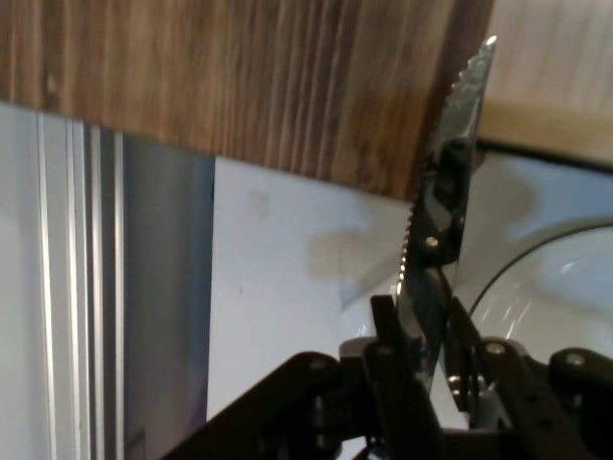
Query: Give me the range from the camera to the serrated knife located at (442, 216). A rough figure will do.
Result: 16 cm
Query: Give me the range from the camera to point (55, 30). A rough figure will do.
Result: 32 cm
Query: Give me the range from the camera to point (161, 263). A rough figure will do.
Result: 69 cm
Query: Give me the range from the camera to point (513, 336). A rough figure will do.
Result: 39 cm
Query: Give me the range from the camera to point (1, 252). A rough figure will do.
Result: 57 cm
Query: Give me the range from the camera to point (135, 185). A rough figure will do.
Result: 58 cm
